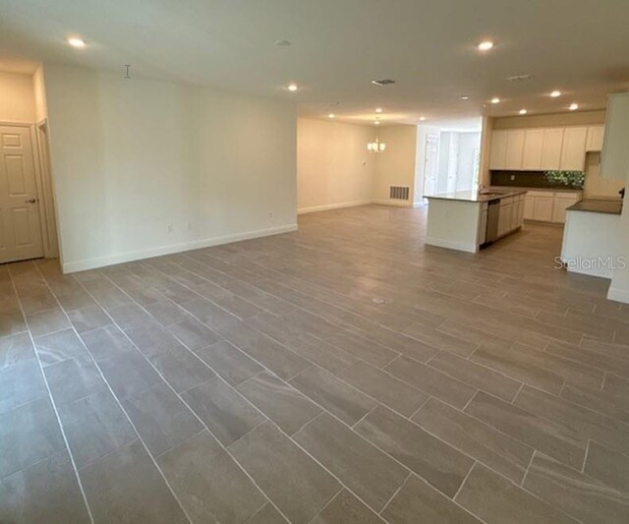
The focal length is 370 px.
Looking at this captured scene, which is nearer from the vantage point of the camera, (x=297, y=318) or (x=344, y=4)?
(x=344, y=4)

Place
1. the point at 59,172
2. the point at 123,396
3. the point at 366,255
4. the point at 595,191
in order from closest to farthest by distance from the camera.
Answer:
the point at 123,396
the point at 59,172
the point at 366,255
the point at 595,191

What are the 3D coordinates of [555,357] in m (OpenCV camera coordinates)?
(2.00, 0.79, 3.09)

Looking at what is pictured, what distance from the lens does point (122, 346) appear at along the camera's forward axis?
128 inches

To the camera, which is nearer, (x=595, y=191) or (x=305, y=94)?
(x=305, y=94)

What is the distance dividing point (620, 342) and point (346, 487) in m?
3.04

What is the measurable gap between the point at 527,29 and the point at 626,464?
349cm

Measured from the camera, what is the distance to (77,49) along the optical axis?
418 centimetres

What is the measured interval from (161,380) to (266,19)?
308 centimetres

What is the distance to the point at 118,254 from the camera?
228 inches

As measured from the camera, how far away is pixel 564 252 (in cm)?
567

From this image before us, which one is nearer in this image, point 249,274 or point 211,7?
point 211,7

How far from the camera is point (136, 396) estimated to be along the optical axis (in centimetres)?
255

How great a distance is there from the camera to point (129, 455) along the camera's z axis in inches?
80.2

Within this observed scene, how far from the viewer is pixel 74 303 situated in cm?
420

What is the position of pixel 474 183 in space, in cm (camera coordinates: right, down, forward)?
(688, -338, 1603)

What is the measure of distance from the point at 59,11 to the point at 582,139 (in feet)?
32.5

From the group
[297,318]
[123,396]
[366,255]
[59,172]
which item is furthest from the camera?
[366,255]

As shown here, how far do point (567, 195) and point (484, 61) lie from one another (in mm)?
6091

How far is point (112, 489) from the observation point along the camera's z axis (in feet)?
6.00

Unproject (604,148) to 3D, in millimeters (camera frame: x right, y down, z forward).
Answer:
(3866, -1505, 4957)

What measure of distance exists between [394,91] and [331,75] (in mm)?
1663

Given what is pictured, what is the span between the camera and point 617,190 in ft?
28.0
